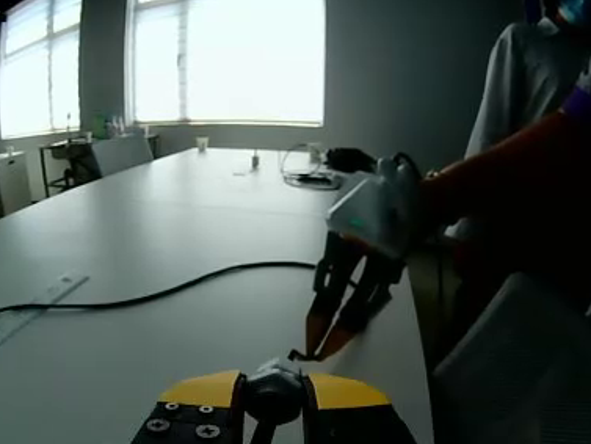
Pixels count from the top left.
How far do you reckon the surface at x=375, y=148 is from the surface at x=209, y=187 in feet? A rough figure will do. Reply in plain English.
The 3D distance between the surface at x=375, y=148 and the surface at x=209, y=187 comes to 5 ft.

